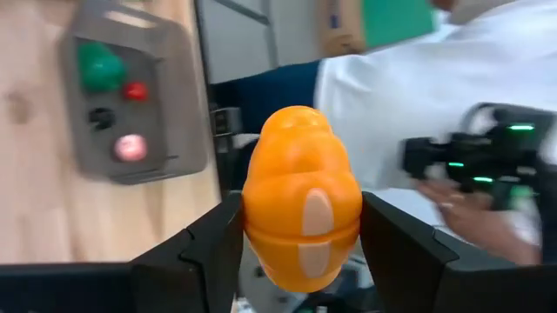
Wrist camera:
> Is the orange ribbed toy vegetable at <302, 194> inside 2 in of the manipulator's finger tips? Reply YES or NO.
YES
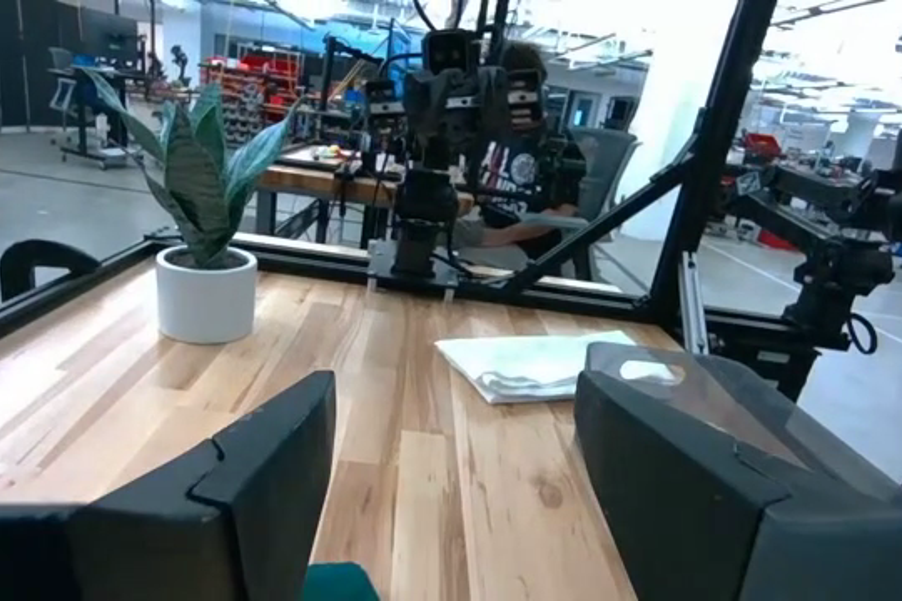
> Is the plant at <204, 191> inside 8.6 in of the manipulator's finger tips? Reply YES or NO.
NO
